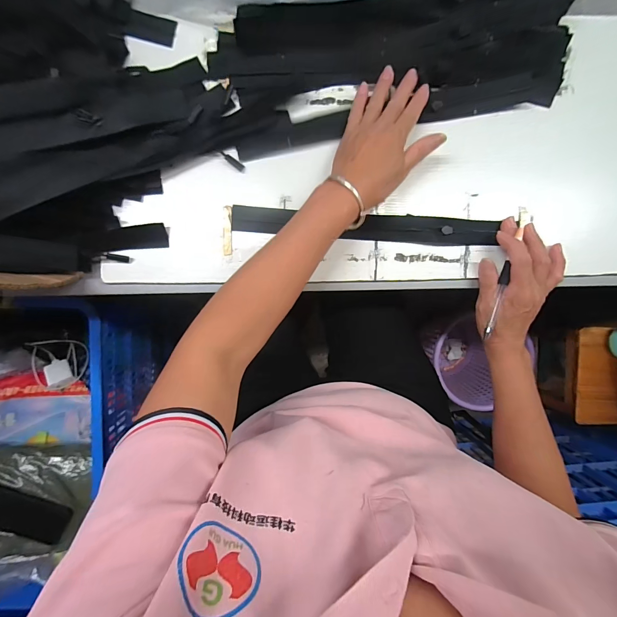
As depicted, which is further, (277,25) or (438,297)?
(438,297)

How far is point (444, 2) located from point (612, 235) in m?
0.380

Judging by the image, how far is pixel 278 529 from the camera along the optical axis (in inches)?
7.95

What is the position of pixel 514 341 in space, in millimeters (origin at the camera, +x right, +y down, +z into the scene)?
(256, 41, 401)

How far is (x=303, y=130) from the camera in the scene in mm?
386

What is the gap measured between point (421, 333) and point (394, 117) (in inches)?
30.07

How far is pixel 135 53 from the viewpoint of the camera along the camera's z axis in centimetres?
37.9

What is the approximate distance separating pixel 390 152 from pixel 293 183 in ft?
0.390

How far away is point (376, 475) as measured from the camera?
0.274 metres

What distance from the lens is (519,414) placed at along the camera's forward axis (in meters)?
0.398

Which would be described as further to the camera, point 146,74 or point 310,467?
point 146,74

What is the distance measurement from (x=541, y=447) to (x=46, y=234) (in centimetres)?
62.2

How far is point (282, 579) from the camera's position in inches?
6.86

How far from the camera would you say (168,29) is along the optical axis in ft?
1.254

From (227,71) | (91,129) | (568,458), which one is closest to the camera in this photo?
(91,129)

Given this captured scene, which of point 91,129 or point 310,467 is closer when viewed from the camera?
point 310,467

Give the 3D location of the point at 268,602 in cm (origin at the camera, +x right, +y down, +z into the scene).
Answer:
(-2.0, 14.8, 16.3)

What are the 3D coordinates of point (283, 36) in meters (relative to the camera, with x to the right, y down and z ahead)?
(-0.028, -0.311, 0.368)

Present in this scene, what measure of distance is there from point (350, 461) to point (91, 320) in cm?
48.9

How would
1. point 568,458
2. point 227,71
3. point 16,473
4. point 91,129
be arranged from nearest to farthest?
point 91,129
point 227,71
point 16,473
point 568,458

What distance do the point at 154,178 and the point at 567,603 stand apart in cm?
49.7

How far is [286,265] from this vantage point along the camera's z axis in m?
0.309

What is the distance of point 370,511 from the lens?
0.770 ft
